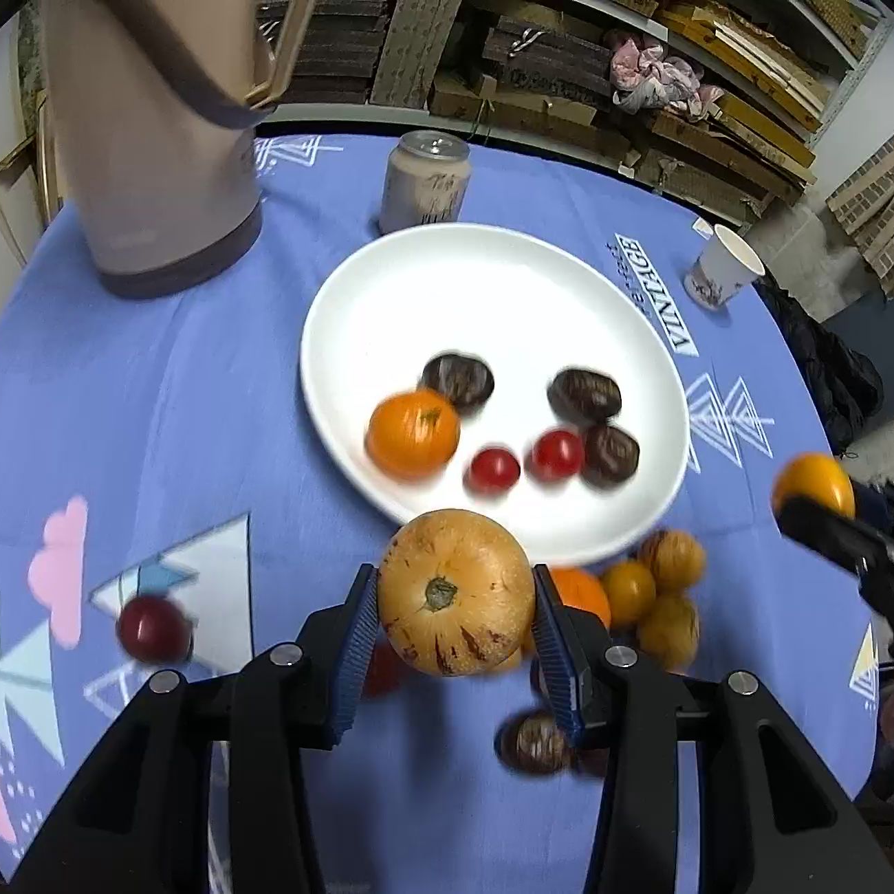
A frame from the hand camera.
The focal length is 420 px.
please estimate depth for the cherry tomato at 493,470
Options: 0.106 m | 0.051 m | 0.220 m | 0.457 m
0.220 m
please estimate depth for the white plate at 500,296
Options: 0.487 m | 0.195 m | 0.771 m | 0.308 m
0.308 m
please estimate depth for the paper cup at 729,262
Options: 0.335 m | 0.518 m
0.335 m
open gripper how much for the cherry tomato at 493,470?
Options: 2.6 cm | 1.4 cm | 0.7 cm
2.6 cm
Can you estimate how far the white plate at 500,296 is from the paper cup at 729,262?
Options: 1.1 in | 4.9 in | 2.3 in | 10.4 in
10.4 in
